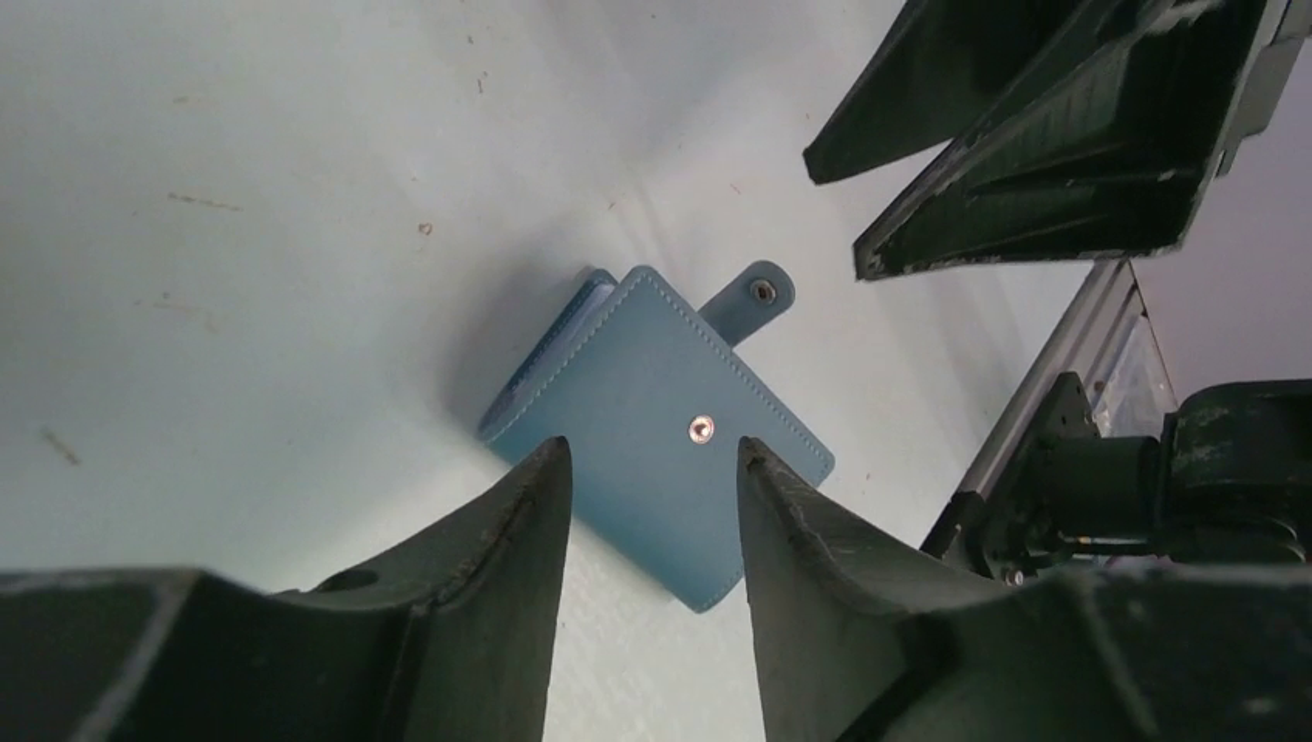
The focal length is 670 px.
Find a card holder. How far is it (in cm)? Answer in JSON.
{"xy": [630, 382], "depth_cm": 20.3}
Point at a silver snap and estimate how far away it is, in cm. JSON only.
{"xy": [703, 425], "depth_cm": 21.6}
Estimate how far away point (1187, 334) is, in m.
0.62
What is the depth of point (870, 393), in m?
0.34
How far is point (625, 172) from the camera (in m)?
0.26
